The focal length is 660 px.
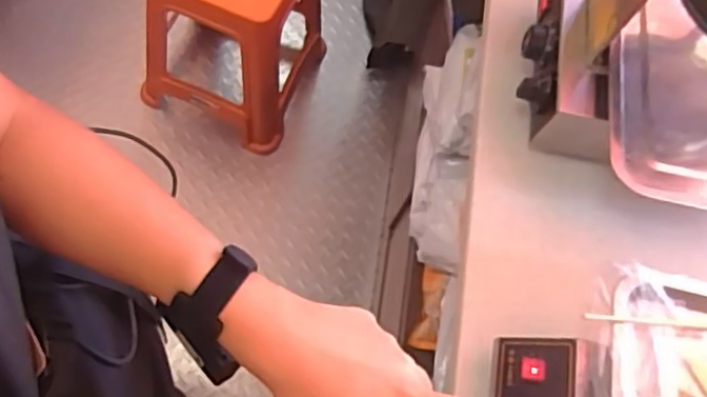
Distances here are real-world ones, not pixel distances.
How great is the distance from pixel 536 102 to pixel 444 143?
0.312 m

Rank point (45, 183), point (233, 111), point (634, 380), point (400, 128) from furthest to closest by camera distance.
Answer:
point (400, 128), point (233, 111), point (634, 380), point (45, 183)

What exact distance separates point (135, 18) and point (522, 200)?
1253mm

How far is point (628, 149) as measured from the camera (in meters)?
0.706

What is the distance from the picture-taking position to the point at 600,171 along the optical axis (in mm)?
797

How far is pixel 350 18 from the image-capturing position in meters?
1.768

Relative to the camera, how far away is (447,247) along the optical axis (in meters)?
1.055

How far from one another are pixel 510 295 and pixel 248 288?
1.250ft

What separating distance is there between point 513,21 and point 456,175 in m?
0.313

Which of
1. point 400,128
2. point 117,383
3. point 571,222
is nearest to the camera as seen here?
point 117,383

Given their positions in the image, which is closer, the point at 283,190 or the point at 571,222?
the point at 571,222

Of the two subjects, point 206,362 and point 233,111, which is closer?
point 206,362

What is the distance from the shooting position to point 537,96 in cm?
74.7

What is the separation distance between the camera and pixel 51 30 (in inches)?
66.13

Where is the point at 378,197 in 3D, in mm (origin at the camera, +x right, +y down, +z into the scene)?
(54, -5, 1587)

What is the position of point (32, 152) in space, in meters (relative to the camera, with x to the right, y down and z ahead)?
(-0.197, -0.028, 0.382)

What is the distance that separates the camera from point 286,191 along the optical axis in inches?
61.80

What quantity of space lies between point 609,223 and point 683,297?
15.0 cm

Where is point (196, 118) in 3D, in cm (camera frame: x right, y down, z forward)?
(-38.8, -19.7, 158.5)

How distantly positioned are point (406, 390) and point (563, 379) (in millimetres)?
251

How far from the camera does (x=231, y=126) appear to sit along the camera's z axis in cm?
156.4

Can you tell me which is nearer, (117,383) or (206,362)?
(206,362)

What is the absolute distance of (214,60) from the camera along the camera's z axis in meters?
1.671
